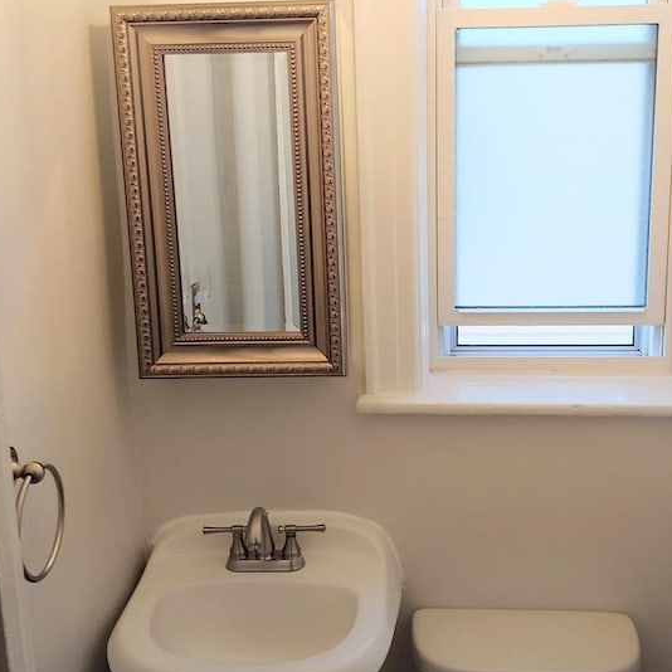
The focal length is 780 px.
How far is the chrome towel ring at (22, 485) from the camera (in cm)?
93.3
